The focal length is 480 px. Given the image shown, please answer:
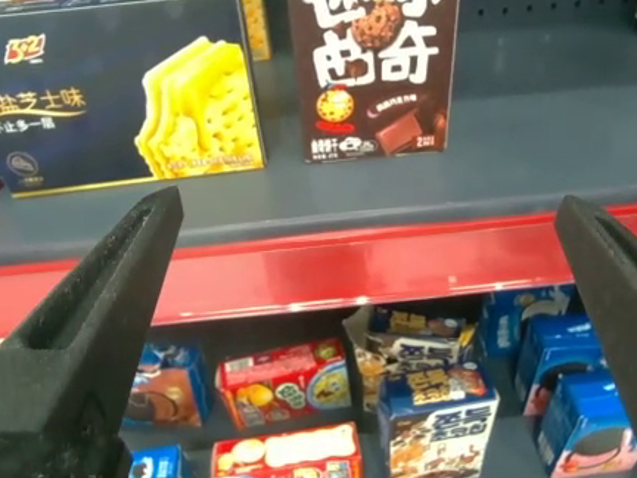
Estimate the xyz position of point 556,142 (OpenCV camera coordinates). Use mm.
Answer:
(153, -62, 303)

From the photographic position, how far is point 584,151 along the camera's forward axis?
0.294 m

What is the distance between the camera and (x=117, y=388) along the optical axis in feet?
0.294

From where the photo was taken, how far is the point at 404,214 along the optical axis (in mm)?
261

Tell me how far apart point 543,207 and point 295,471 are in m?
0.374

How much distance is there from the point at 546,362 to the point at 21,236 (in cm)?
51.3

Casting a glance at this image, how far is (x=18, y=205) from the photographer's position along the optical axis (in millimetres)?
303

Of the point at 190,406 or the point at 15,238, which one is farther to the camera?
the point at 190,406

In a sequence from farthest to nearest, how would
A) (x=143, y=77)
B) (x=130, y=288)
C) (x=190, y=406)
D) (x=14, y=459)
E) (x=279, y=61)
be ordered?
(x=190, y=406)
(x=279, y=61)
(x=143, y=77)
(x=130, y=288)
(x=14, y=459)

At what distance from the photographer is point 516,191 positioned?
0.875ft

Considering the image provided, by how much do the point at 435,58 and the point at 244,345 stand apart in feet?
1.462

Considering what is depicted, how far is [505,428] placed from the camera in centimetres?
57.7

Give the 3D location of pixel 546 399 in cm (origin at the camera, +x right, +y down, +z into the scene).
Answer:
(27.0, 18.9, 56.1)

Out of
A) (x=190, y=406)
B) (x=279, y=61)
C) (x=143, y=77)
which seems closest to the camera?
(x=143, y=77)

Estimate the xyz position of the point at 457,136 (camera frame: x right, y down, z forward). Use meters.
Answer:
(0.093, -0.068, 0.316)

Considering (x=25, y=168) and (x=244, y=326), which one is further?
(x=244, y=326)

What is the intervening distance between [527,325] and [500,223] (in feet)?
1.348

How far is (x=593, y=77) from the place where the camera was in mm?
369

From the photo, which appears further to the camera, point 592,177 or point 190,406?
point 190,406

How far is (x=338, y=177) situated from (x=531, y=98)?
0.172m

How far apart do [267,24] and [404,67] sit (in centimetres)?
20.9

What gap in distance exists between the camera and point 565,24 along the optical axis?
0.455m

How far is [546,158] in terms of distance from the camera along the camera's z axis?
29.0 centimetres
